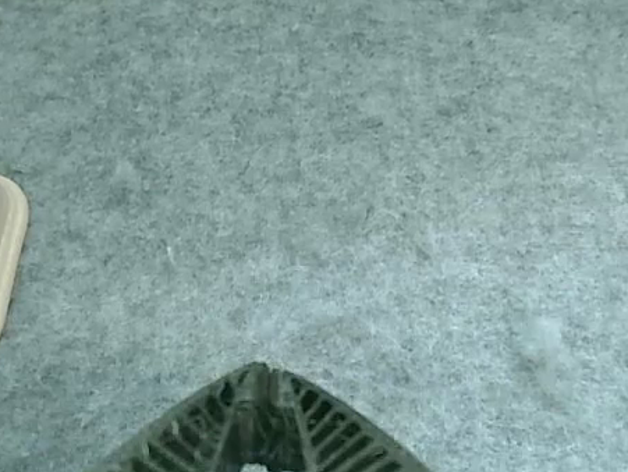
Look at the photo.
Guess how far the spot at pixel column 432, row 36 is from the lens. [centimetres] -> ~25.5 centimetres.
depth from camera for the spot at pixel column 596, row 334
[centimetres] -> ~19.7 centimetres.
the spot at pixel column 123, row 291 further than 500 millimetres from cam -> Nope.
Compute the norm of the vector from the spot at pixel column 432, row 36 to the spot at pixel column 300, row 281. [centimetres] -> ~11.9 centimetres.
